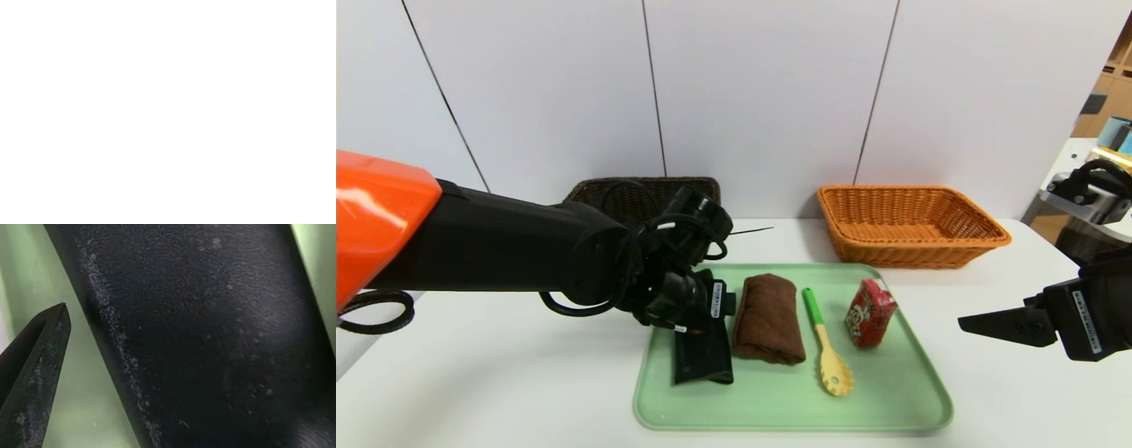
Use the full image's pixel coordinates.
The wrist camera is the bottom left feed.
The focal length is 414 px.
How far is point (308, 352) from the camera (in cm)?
12.7
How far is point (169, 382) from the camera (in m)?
0.126
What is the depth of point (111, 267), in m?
0.121
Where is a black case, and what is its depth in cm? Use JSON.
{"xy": [196, 323], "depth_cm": 12.3}
